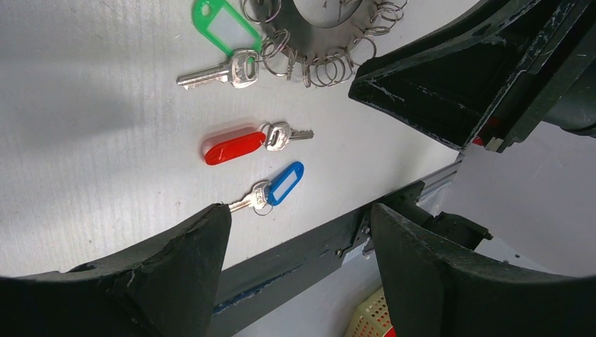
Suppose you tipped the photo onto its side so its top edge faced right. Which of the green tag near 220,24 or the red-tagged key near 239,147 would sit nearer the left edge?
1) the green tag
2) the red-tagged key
2) the red-tagged key
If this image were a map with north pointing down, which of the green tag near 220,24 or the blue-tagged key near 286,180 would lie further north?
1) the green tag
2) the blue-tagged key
2) the blue-tagged key
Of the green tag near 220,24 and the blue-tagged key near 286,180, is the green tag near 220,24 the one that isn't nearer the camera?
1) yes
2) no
2) no
